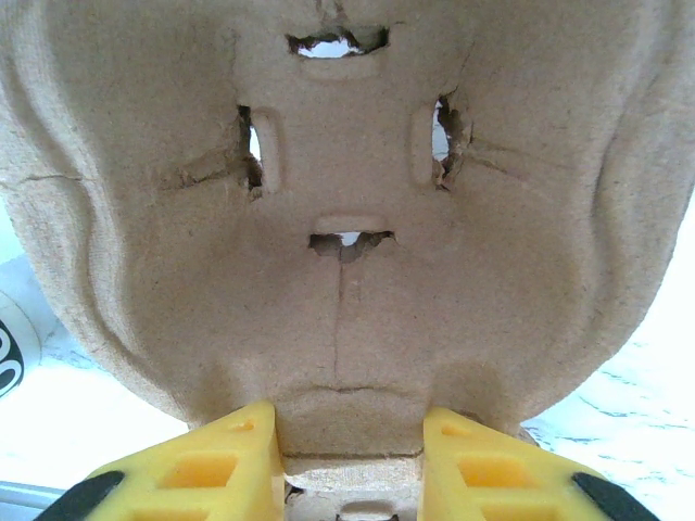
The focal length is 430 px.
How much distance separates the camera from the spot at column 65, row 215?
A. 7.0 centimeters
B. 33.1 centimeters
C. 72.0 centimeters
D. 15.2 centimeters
A. 7.0 centimeters
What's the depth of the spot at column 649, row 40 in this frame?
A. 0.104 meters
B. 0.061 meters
B. 0.061 meters
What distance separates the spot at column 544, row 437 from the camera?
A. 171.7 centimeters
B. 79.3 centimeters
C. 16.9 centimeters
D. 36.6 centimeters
C. 16.9 centimeters
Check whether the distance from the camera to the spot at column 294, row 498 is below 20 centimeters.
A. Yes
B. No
A. Yes
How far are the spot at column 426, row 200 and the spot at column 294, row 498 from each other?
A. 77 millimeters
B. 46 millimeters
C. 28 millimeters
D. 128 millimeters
A. 77 millimeters
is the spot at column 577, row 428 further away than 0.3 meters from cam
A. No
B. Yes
A. No
